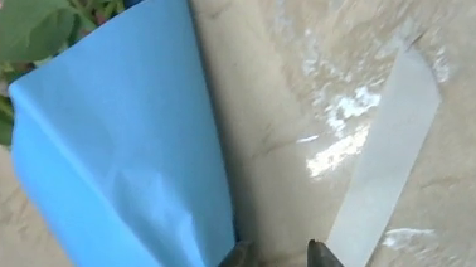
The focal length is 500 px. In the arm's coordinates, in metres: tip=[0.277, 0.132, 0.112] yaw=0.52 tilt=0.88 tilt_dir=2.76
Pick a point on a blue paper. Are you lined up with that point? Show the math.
Blue paper: pixel (117, 155)
Going straight down, the gripper lands at: (414, 194)
Error right in the image ≈ -0.111 m
Error up in the image ≈ 0.017 m
Image right, in the arm's axes = (cos(yaw), sin(yaw)) = (cos(0.52), sin(0.52)) = (0.868, 0.497)
Image up, in the arm's axes = (-sin(yaw), cos(yaw)) = (-0.497, 0.868)
Move = error right * image right + error up * image up = -0.111 * (0.868, 0.497) + 0.017 * (-0.497, 0.868) = (-0.105, -0.040) m
Target = tip + move = (0.277, 0.132) + (-0.105, -0.040) = (0.172, 0.092) m
Length of the move = sqrt((-0.105)^2 + (-0.040)^2) = 0.112 m
Lined up (within 0.02 m)? 0.112 >= 0.02, so no
